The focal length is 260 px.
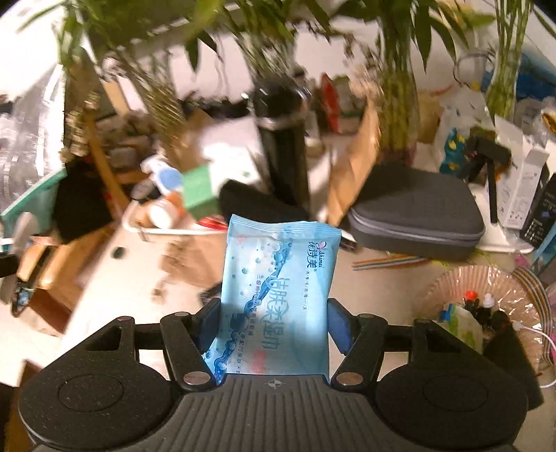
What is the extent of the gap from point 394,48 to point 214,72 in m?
0.814

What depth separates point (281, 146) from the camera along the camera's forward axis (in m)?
0.325

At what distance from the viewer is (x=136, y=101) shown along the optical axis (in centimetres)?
98.8

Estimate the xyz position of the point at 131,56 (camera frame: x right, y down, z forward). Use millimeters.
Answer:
(-274, -356, 349)

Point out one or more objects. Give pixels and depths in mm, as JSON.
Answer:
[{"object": "wipes pack", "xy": [278, 296], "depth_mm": 123}]

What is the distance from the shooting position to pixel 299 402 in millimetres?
50

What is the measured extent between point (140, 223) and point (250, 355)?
0.444m

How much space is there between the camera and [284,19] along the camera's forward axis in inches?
10.38

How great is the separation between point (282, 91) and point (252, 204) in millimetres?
168

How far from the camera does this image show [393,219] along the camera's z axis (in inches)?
12.63

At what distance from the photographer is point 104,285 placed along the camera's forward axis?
1.422ft

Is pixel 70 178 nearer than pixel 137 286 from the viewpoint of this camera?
No

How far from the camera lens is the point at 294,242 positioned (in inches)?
5.61

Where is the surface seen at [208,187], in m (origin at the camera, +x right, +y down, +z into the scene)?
(-0.109, -0.088, 0.413)

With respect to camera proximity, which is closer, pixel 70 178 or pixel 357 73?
pixel 357 73

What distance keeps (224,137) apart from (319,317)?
0.483m

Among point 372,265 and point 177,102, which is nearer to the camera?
point 372,265

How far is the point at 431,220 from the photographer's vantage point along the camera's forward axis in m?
0.308
